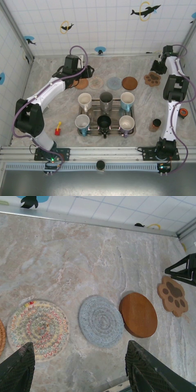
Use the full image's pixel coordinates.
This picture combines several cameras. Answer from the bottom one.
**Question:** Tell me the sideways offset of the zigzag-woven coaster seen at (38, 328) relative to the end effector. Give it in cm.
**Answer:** left: 6.9cm

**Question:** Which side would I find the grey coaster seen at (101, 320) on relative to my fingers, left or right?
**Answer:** right

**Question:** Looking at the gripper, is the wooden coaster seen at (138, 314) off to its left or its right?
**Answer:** right

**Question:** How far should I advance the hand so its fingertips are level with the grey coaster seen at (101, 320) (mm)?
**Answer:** 201mm

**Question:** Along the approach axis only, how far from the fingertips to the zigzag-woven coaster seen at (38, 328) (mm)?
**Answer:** 146mm

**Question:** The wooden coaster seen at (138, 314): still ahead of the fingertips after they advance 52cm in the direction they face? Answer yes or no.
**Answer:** no

